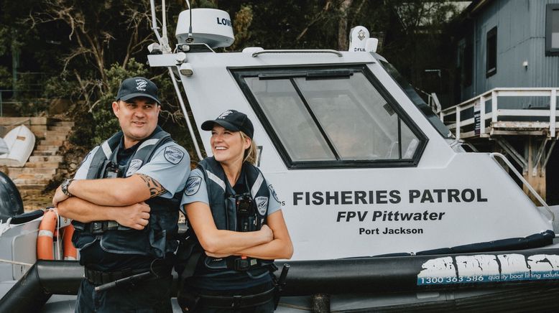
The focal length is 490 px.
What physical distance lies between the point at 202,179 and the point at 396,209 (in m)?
1.35

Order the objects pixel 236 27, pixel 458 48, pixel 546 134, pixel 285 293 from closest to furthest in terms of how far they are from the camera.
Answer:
pixel 285 293, pixel 546 134, pixel 236 27, pixel 458 48

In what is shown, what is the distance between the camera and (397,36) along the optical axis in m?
17.5

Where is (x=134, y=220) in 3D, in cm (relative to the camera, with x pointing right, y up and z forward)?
(-61, -27, 202)

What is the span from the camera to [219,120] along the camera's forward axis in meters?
2.14

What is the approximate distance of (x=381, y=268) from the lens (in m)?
2.79

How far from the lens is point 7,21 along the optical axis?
53.4ft

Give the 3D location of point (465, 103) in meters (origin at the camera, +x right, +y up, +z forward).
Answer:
(5.21, 1.50, 13.56)

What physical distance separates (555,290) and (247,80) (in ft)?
7.40

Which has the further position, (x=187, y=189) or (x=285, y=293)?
(x=285, y=293)

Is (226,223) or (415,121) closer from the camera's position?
(226,223)

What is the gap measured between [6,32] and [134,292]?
56.0ft

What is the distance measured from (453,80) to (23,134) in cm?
1642

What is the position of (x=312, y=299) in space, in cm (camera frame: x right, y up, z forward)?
(20, -83, 284)

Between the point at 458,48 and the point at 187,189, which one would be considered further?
the point at 458,48

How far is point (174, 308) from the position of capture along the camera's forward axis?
9.48 ft

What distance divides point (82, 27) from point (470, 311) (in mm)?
14864

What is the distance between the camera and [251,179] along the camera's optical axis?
7.25 ft

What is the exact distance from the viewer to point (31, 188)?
43.5 ft

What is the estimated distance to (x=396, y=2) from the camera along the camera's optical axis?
1522 cm

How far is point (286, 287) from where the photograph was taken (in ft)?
9.03

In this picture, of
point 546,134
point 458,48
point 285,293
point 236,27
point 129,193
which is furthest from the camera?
point 458,48

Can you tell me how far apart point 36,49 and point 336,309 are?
16982 mm
